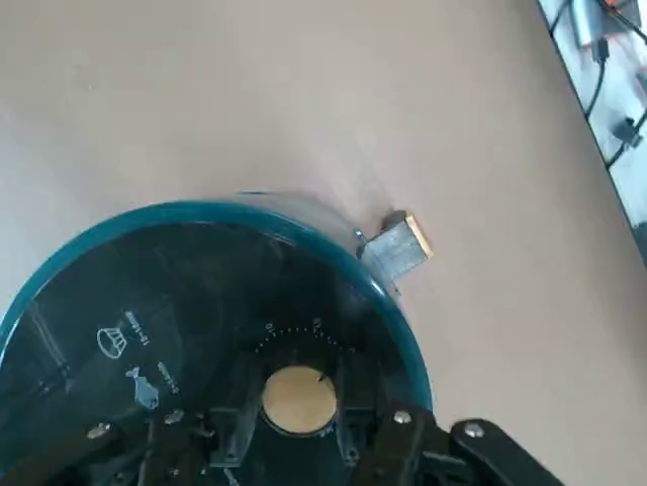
Question: What's the depth to the knob at x=300, y=404, in cm?
Answer: 15.4

Question: At what distance from the camera does the point at x=313, y=237 appear, in cm?
Answer: 17.0

Question: What's the spatial distance between the point at x=406, y=263 and the knob at x=300, y=404, in cm?
Answer: 16.7

Question: Let me know the depth of the point at x=337, y=301. [cm]
Answer: 17.0

Question: Judging by depth only, is the point at x=25, y=226 nearer to the viewer than the point at x=406, y=263?
Answer: No

Question: How much distance separates the camera from the point at x=374, y=154, in cm?
Answer: 42.0

